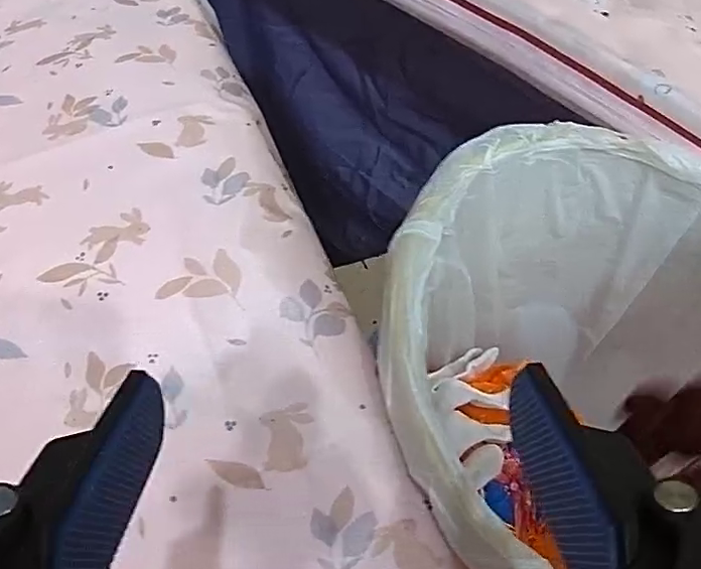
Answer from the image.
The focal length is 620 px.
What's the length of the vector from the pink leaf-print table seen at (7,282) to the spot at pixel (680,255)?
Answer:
Approx. 0.352 m
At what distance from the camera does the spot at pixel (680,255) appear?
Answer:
Approx. 0.331 m
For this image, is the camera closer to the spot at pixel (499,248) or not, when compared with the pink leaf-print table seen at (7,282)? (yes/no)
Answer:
No
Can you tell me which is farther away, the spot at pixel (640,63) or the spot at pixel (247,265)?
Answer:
The spot at pixel (640,63)
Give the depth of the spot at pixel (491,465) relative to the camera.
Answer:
Approx. 0.332 m
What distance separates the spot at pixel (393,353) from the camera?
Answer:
Approx. 0.217 m
